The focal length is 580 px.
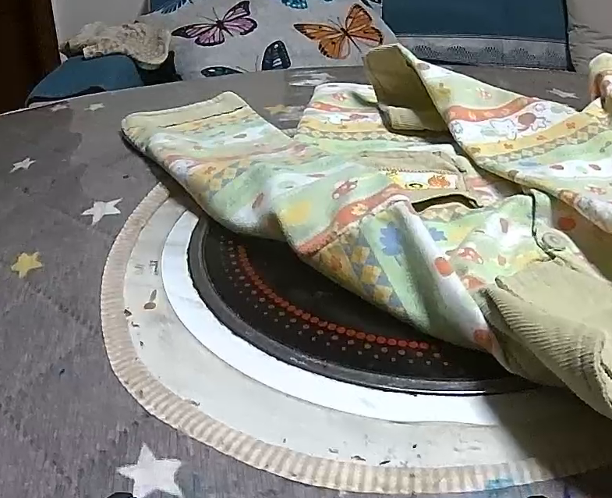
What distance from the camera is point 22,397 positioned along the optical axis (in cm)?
20.0

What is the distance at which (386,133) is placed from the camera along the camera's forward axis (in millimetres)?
405

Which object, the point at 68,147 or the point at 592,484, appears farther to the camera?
the point at 68,147

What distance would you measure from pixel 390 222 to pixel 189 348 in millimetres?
99

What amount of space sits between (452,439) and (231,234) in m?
0.166

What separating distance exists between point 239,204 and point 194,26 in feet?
4.388

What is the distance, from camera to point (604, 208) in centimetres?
25.1

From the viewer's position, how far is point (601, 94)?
0.403m

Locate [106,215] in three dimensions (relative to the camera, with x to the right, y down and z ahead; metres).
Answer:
(-0.114, -0.022, 0.322)

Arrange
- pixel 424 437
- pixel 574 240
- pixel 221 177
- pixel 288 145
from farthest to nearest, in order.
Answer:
pixel 288 145 > pixel 221 177 > pixel 574 240 > pixel 424 437

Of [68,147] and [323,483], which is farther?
[68,147]

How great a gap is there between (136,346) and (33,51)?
2108mm

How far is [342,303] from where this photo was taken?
24.7 cm

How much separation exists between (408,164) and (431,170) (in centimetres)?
1.6

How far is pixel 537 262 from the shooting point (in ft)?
0.846

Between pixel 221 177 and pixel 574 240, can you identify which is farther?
pixel 221 177

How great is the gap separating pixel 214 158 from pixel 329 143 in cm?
8.4

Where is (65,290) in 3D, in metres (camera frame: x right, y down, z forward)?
(-0.115, 0.016, 0.261)

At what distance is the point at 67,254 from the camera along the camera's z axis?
0.950 ft

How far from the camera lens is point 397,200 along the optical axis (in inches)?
9.75

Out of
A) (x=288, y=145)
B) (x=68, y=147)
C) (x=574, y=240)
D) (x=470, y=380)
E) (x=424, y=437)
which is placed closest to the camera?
(x=424, y=437)

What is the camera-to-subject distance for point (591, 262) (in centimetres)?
25.4

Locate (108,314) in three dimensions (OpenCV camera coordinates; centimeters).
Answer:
(-8.6, 2.6, 24.2)
